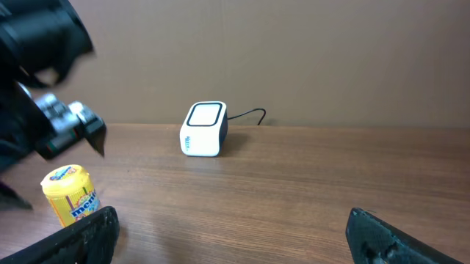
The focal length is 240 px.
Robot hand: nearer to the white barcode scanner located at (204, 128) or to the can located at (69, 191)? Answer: can
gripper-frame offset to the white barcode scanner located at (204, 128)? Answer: left: 6.3 cm; down: 13.5 cm; forward: 39.4 cm
